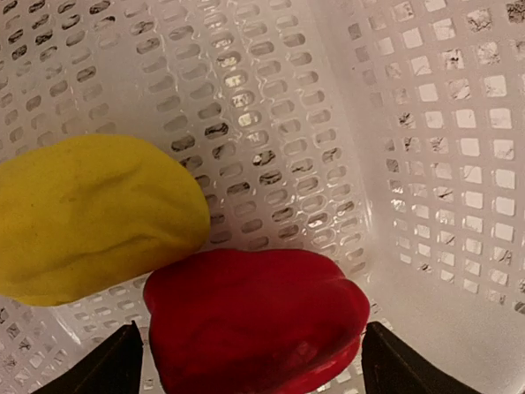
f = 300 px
Prompt: In gripper-forward terms, how far away is the white perforated basket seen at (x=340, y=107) from the tips? A rough figure will do.
Response: It's 8 centimeters.

Prompt: distance left right from fingers to the white perforated basket? A rough figure will do.
Response: It's 4 centimeters right.

Prompt: gripper axis vs the red pepper: inside 3 centimeters? (Y/N)
Response: Y

